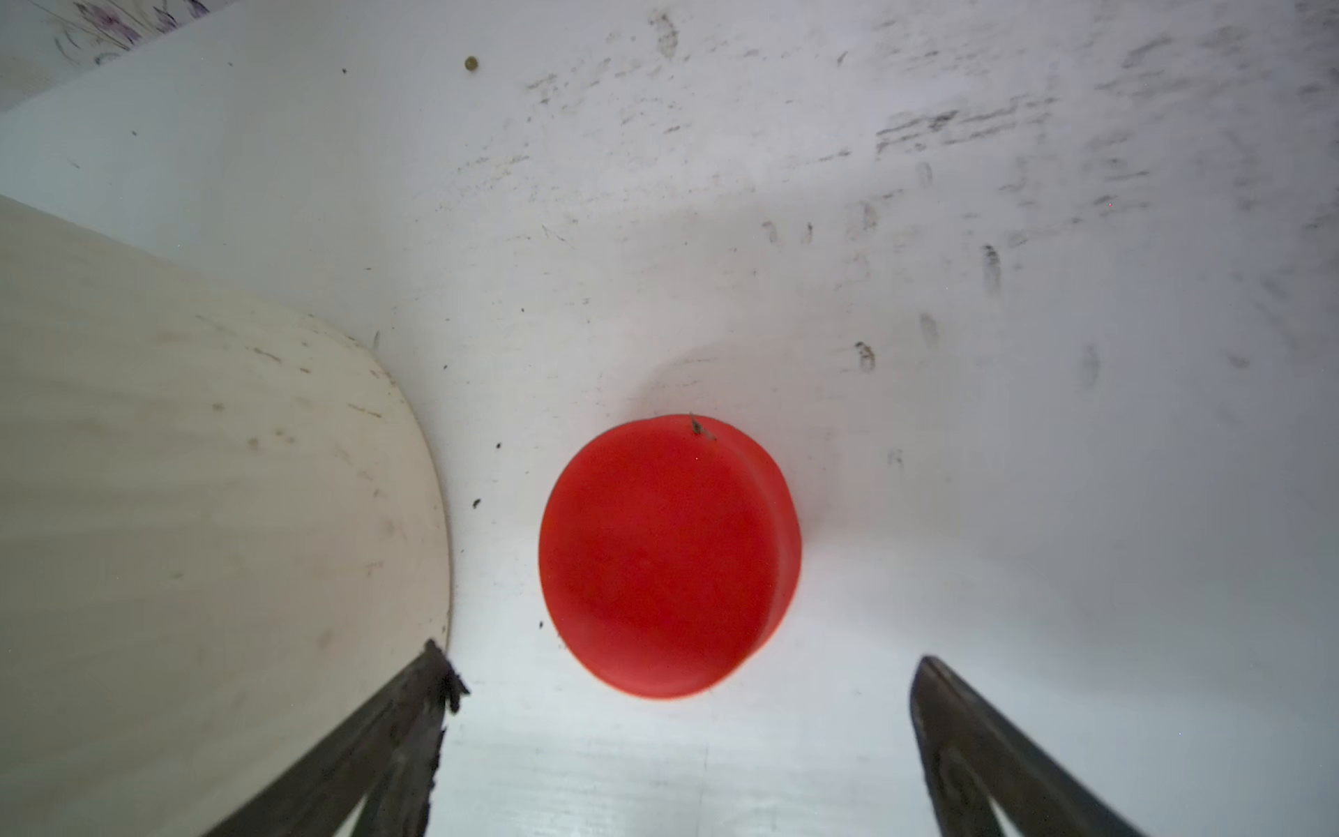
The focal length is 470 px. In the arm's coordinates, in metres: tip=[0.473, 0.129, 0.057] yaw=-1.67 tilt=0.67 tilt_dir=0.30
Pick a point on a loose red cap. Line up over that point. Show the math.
Loose red cap: pixel (667, 553)
Spot straight below the gripper: (699, 655)
Error right in the image ≈ -0.007 m
Error up in the image ≈ 0.022 m
Image right, in the arm's axes = (cos(yaw), sin(yaw)) = (cos(-1.67), sin(-1.67)) = (-0.099, -0.995)
Image up, in the arm's axes = (-sin(yaw), cos(yaw)) = (0.995, -0.099)
Move = error right × image right + error up × image up = -0.007 × (-0.099, -0.995) + 0.022 × (0.995, -0.099) = (0.023, 0.005) m
Goal = tip + move = (0.473, 0.129) + (0.023, 0.005) = (0.496, 0.134) m
Distance to move = √(0.023² + 0.005²) = 0.024 m
Lined up already (within 0.02 m)? 0.024 ≥ 0.02, so no
